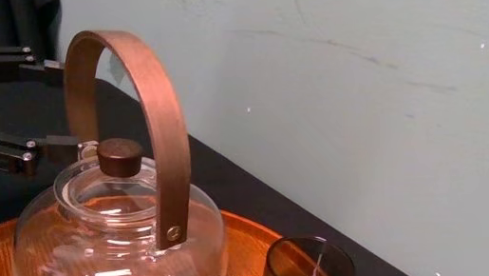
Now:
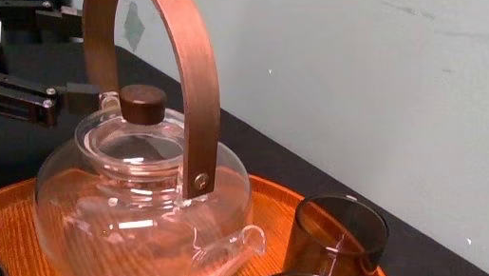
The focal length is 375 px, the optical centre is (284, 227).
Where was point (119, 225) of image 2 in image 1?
[95, 274]
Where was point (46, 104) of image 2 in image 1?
[25, 157]
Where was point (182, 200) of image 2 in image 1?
[156, 250]
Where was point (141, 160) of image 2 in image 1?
[118, 211]
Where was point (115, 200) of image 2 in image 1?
[91, 250]
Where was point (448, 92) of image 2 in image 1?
[412, 136]
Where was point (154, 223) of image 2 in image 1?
[129, 272]
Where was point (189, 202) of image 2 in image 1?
[162, 252]
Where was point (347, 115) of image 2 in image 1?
[320, 153]
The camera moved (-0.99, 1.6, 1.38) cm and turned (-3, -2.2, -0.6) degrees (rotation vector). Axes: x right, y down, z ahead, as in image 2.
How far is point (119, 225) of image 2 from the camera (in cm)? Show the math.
In image 1: (95, 274)
Lens distortion: small
With the camera's turn undone = (95, 274) rotated by (3, 2.2, 0.6) degrees = (113, 252)
Disparity in y = 252 - 225 = 27 px
Pixels from centre = 252 - 227 = 25 px
Depth = (focal length · move down - pixels from centre · move ahead) / disparity = (375 · 1.6 - 25 · 1.38) / 27 = (600 - 34.5) / 27 = 565.5 / 27 = 20.9 cm
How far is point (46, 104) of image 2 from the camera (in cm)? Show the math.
In image 1: (25, 157)
Lens distortion: small
With the camera's turn undone = (25, 157) rotated by (3, 2.2, 0.6) degrees = (44, 136)
Disparity in y = 136 - 104 = 32 px
Pixels from centre = 136 - 227 = -91 px
Depth = (focal length · move down - pixels from centre · move ahead) / disparity = (375 · 1.6 - (-91) · 1.38) / 32 = (600 - (-125.58)) / 32 = 725.58 / 32 = 22.7 cm
